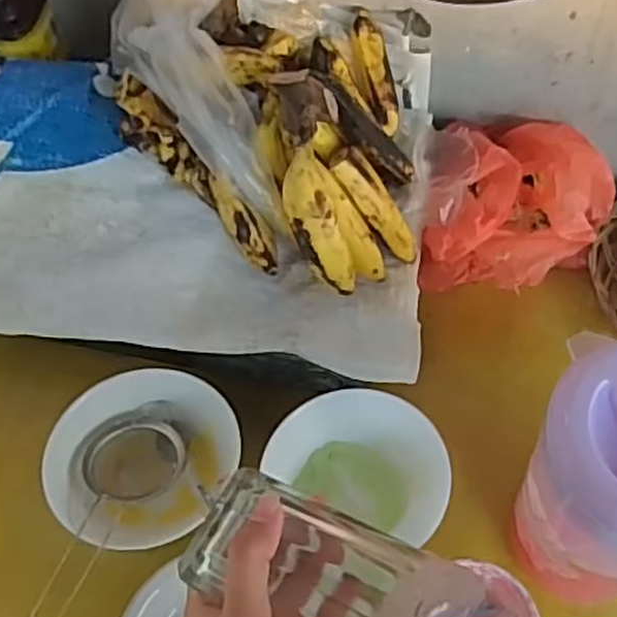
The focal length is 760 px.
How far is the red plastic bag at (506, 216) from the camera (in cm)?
69.3
